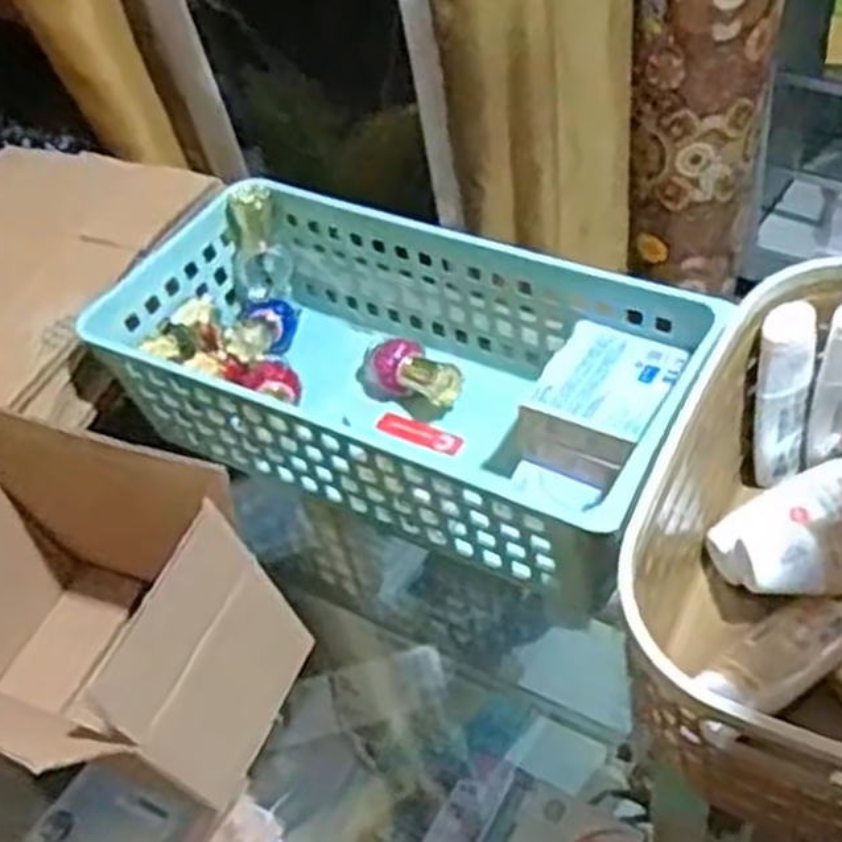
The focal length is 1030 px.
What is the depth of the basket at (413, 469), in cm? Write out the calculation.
Edge pixels: (77, 319), (621, 538)
Physical span ≈ 29.4 cm
Apparent span = sqrt((621 - 77)^2 + (538 - 319)^2) = 586 px
Distance = focal length * physical span / apparent span = 1030 * 29.4 / 586 = 51.7 cm
